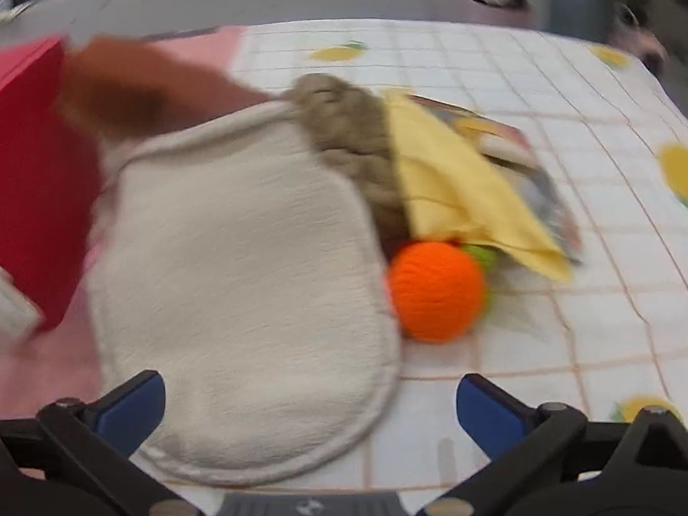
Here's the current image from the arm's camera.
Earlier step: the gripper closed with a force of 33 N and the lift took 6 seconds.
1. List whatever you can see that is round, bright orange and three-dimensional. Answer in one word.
Ball
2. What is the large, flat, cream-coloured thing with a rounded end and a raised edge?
a soft, fuzzy cloth item
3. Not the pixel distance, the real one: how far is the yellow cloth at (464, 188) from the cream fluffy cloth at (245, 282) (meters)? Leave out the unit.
0.108
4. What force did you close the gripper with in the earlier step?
33 N
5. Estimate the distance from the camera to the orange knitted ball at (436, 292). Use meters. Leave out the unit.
0.186
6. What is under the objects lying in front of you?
a white checked tablecloth
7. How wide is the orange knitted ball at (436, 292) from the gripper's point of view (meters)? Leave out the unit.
0.040
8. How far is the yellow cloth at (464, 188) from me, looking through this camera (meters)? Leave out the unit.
0.208
